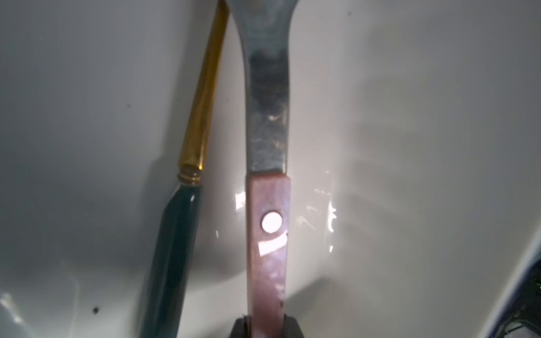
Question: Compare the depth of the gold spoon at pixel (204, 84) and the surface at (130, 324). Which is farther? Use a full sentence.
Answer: When the gold spoon at pixel (204, 84) and the surface at (130, 324) are compared by camera distance, the farther is the surface at (130, 324).

